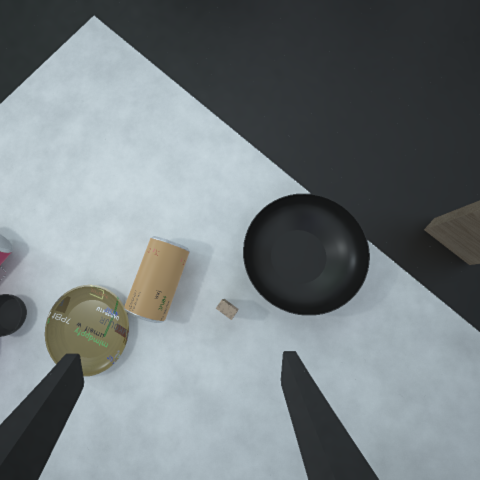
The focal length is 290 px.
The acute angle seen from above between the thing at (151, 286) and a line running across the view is 72°.
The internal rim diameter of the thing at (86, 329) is 139 millimeters.
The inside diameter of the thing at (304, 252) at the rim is 175 millimeters.
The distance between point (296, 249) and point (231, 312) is 152 millimeters.
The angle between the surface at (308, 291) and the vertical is 62°.
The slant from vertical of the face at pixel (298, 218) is 60°.
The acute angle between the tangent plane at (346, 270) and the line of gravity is 51°.
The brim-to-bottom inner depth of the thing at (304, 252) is 52 millimeters.
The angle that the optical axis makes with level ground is 80°.
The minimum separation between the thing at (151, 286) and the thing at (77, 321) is 12 millimeters.
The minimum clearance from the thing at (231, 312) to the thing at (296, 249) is 40 millimeters.
